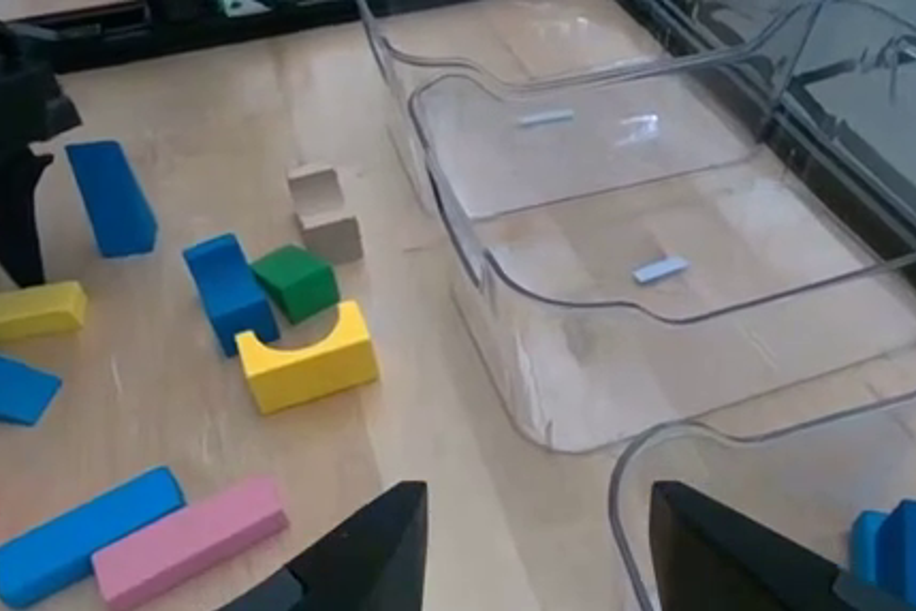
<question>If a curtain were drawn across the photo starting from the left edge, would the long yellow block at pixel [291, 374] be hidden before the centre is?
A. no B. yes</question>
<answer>B</answer>
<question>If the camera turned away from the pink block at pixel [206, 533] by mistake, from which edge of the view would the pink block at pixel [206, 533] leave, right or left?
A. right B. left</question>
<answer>B</answer>
